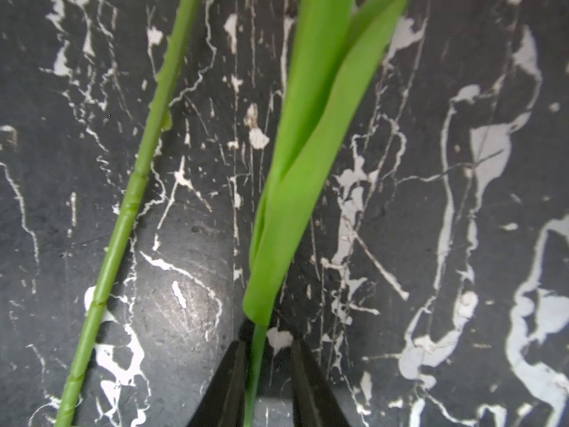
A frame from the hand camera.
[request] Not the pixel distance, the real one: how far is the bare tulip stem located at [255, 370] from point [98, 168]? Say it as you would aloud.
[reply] nine centimetres
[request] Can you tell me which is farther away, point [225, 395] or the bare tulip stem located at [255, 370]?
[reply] the bare tulip stem located at [255, 370]
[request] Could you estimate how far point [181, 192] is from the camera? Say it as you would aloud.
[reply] eight centimetres
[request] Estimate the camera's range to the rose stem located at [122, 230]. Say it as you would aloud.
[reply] eight centimetres
